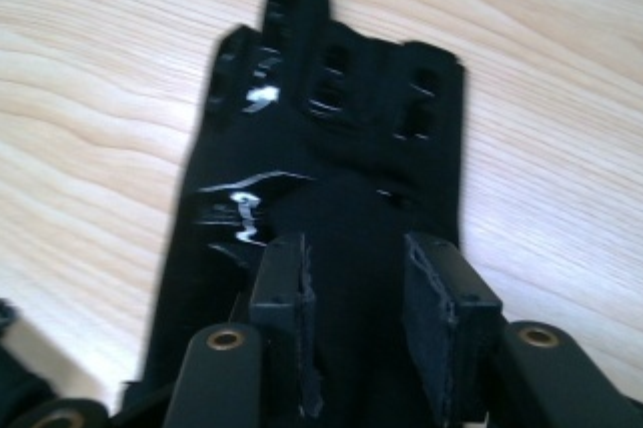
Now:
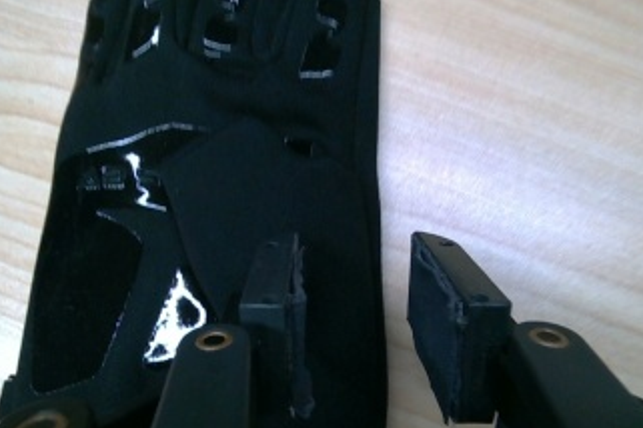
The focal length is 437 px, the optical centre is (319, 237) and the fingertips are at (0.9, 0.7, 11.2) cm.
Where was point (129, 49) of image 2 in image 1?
[247, 104]
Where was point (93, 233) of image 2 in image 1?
[208, 263]
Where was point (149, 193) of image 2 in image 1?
[257, 230]
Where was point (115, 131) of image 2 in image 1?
[231, 174]
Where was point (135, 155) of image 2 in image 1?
[248, 196]
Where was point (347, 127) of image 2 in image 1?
[436, 185]
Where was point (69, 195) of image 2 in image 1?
[188, 227]
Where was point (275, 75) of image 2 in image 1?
[374, 135]
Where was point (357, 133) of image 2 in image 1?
[444, 191]
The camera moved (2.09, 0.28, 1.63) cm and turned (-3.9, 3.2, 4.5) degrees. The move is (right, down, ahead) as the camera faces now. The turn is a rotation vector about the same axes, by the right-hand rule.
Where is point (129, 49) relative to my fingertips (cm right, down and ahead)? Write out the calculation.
In image 1: (247, 104)
Lens distortion: small
Without the rotation = (247, 104) rotated by (3.9, -3.2, -4.5) degrees = (208, 76)
Shift in x = 208 - 129 = 79 px
Pixels from centre = 208 - 319 = -111 px
Depth = (focal length * move right - pixels from centre * move ahead) / shift = (437 * 2.09 - (-111) * 1.63) / 79 = (913.33 - (-180.93)) / 79 = 1094.26 / 79 = 13.9 cm
Right of the camera = (x - centre x) * depth / focal length = (129 - 319) * 13.9 / 437 = -6.0 cm
Down from the camera = (y - centre y) * depth / focal length = (49 - 237) * 13.9 / 437 = -6.0 cm
Offset = (right, down, depth) - fingertips = (-6.0, -6.0, 13.9) - (0.9, 0.7, 11.2) = (-6.9, -6.7, 2.7) cm
Between the fingers? no
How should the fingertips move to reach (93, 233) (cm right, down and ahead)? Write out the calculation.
In image 1: (208, 263)
Lens distortion: small
Without the rotation = (208, 263) rotated by (3.9, -3.2, -4.5) degrees = (183, 243)
Shift in x = 183 - 93 = 90 px
Pixels from centre = 183 - 319 = -136 px
Depth = (focal length * move right - pixels from centre * move ahead) / shift = (437 * 2.09 - (-136) * 1.63) / 90 = (913.33 - (-221.68)) / 90 = 1135.01 / 90 = 12.6 cm
Right of the camera = (x - centre x) * depth / focal length = (93 - 319) * 12.6 / 437 = -6.5 cm
Down from the camera = (y - centre y) * depth / focal length = (233 - 237) * 12.6 / 437 = -0.1 cm
Offset = (right, down, depth) - fingertips = (-6.5, -0.1, 12.6) - (0.9, 0.7, 11.2) = (-7.4, -0.8, 1.4) cm
Between the fingers? no
